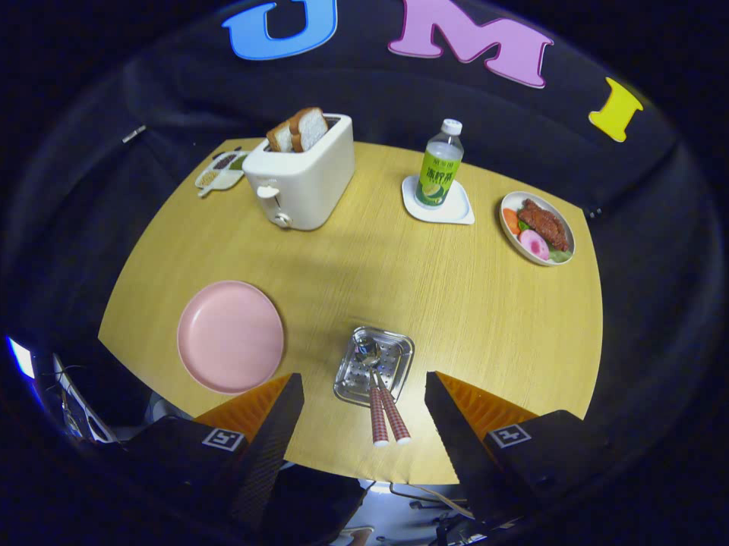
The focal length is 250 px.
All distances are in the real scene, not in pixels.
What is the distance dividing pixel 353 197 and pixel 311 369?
1.263 ft

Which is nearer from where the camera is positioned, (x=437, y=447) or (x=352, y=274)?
(x=437, y=447)

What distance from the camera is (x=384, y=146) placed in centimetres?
60.1

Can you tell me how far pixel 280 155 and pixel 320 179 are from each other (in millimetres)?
79

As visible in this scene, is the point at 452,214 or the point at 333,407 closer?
the point at 333,407

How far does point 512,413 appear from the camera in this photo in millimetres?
79

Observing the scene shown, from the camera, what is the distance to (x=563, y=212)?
472 mm

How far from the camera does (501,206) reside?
43.4 centimetres

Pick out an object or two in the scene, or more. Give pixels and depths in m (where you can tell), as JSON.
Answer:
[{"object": "checked red handle", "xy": [378, 413]}, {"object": "green-labelled plastic bottle", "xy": [440, 165], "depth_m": 0.353}, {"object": "round wood-grain worktop", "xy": [466, 303], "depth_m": 0.379}, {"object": "shiny square wire cutlery holder", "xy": [395, 359]}, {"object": "flat round pink plate", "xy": [230, 335], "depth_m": 0.357}]

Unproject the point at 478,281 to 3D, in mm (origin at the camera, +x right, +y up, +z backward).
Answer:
(195, -16, -397)

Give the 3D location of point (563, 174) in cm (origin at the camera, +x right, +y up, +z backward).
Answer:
(59.5, 35.0, -50.8)

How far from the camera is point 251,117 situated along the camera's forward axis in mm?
606

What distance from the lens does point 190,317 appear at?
1.179ft

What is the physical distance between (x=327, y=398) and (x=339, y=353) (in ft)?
0.268

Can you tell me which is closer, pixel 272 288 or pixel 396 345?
pixel 396 345

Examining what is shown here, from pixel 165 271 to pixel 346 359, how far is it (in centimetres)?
45.4

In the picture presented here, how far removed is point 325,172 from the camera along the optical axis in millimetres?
370

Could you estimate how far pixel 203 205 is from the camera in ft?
1.688
